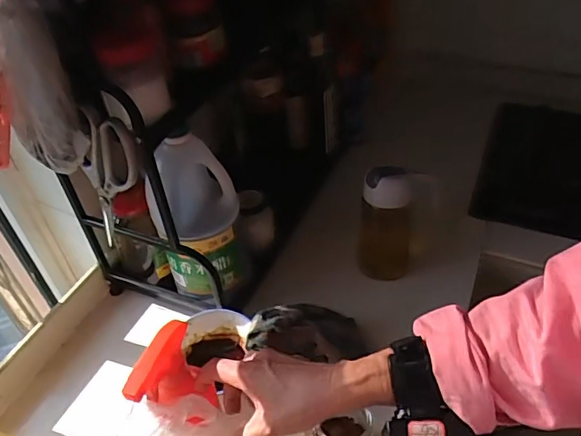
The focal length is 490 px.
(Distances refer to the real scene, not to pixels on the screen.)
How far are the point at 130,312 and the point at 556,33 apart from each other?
108.0 cm

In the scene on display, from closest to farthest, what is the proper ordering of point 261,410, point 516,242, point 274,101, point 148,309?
1. point 261,410
2. point 148,309
3. point 516,242
4. point 274,101

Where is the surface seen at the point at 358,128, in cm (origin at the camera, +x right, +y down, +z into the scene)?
(15.0, -19.8, 108.0)

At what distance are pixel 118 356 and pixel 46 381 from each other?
0.352 ft

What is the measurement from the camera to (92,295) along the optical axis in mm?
789

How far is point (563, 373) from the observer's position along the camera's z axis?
354 mm

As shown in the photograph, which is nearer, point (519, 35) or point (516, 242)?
point (516, 242)

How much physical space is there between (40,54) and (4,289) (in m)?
0.392

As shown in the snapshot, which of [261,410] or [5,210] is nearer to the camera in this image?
[261,410]

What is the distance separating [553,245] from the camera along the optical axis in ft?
2.843

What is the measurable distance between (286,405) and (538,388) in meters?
0.195

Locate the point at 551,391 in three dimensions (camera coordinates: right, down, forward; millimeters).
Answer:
(191, 127, 359)

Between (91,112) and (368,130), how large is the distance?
70.2 cm

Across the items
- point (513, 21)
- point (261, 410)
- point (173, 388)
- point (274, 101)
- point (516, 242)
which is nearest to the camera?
point (261, 410)

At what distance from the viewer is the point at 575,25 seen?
3.567 feet

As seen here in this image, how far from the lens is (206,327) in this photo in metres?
0.702

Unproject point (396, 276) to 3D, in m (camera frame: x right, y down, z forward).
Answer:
(0.174, 0.095, 0.804)

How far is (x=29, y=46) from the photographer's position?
46.3 centimetres

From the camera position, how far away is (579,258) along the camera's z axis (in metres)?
0.352

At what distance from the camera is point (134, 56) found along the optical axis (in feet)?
1.691

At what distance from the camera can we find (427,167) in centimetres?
133.7

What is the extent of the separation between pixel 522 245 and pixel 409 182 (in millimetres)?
307

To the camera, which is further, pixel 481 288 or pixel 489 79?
pixel 489 79
